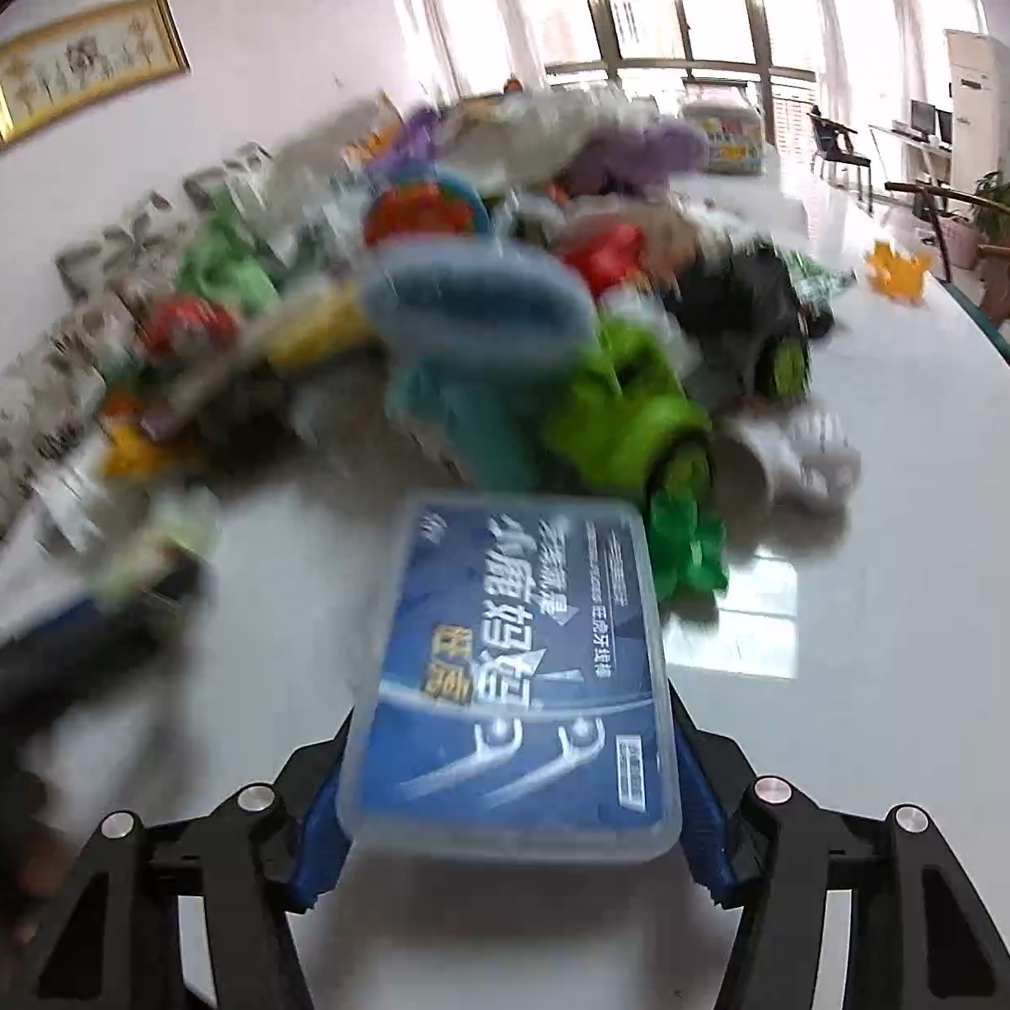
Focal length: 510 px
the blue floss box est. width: 5cm
